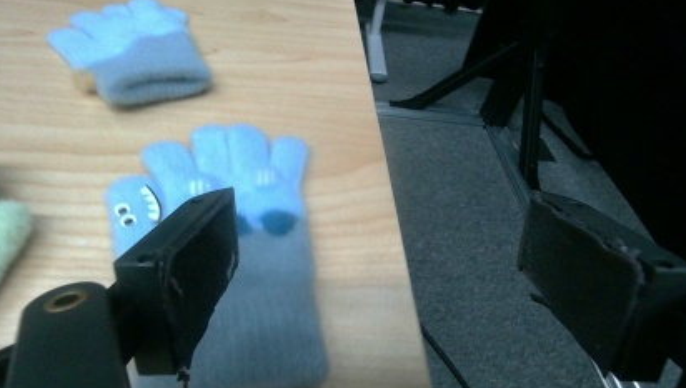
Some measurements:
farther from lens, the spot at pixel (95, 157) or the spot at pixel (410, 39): the spot at pixel (410, 39)
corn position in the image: corn not found
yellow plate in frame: 0
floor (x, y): (490, 200)
